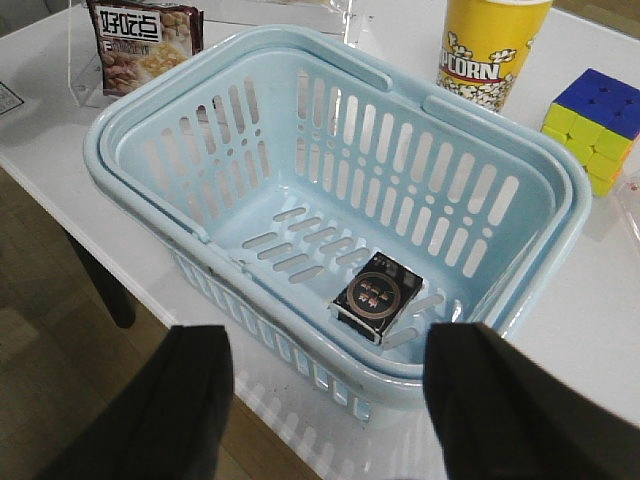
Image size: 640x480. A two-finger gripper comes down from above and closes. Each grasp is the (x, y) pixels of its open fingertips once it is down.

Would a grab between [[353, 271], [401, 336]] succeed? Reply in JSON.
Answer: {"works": true}

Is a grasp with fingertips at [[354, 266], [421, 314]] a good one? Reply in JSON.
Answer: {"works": true}

